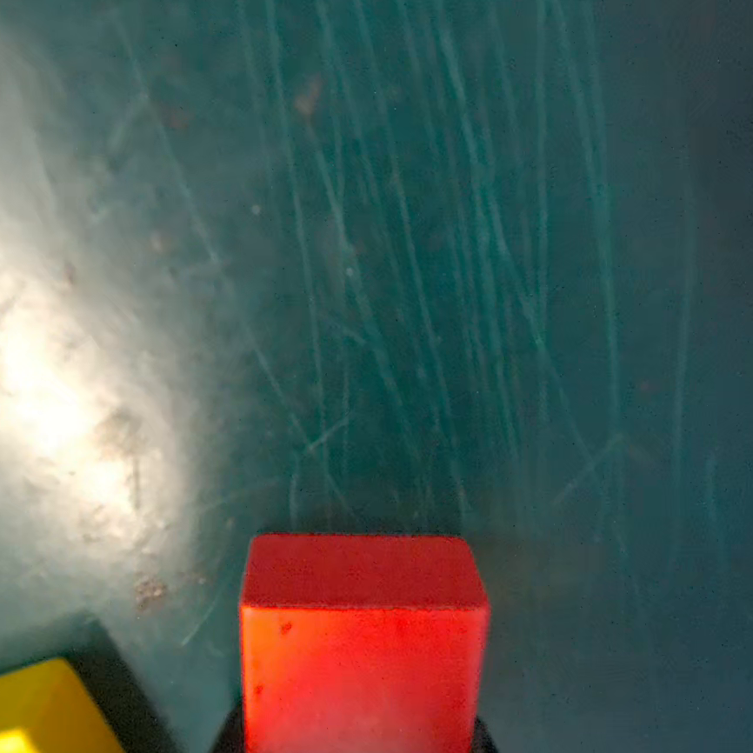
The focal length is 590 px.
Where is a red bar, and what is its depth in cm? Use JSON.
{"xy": [365, 615], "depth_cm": 6.7}
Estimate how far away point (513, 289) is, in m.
0.071
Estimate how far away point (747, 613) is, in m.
0.088
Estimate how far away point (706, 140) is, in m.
0.065
